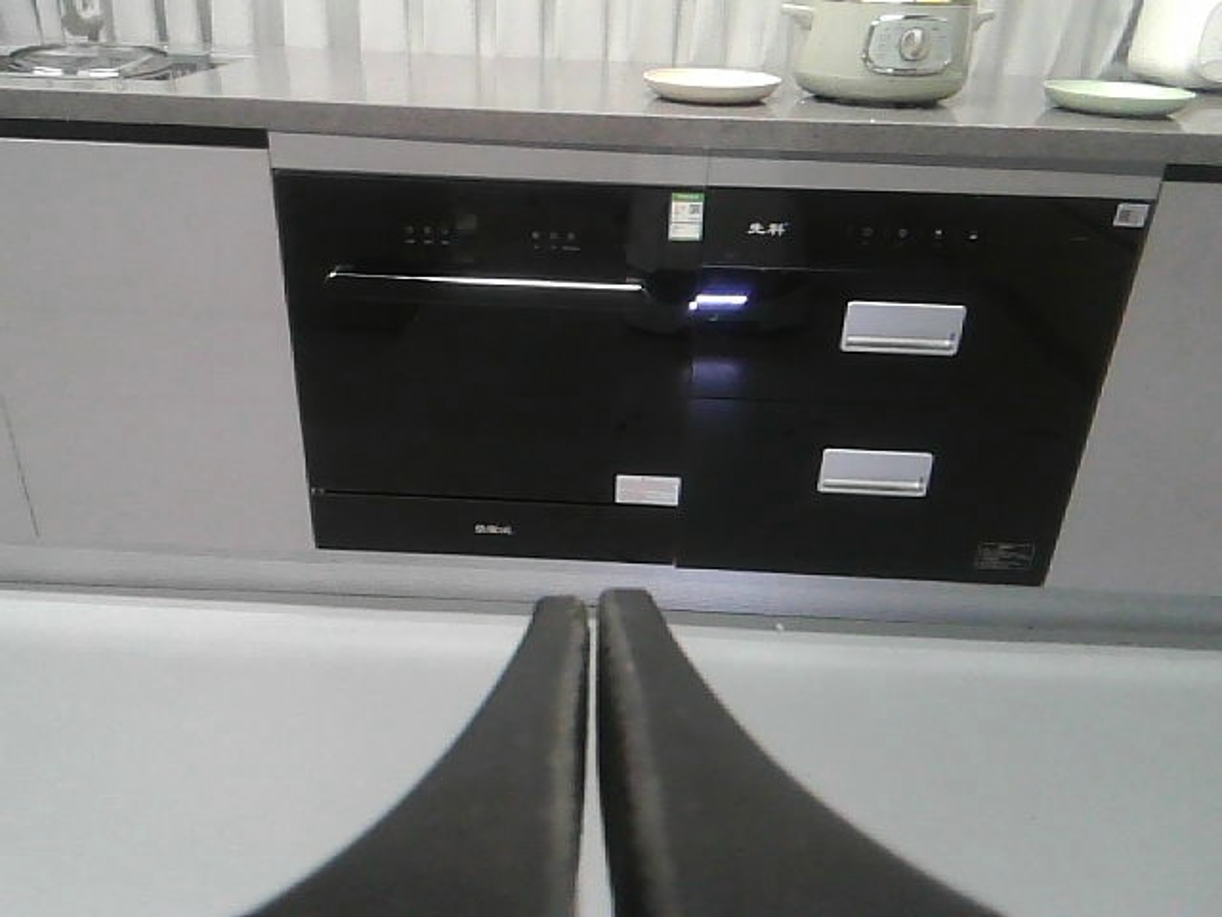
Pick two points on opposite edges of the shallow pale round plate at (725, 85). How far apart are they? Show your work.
Actual span ≈ 17.6 cm
Edge pixels: (648, 85), (778, 85)
Apparent span = 778 - 648 = 130 px
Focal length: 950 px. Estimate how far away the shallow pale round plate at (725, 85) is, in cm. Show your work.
Distance from the camera = focal length · actual span / apparent span = 950 · 17.6 / 130 = 128.6 cm
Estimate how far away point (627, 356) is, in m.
1.366
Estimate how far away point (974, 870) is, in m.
1.153
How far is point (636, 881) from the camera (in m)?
0.074
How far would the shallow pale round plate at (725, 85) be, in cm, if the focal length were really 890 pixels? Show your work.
Distance from the camera = focal length · actual span / apparent span = 890 · 17.6 / 130 = 120.5 cm
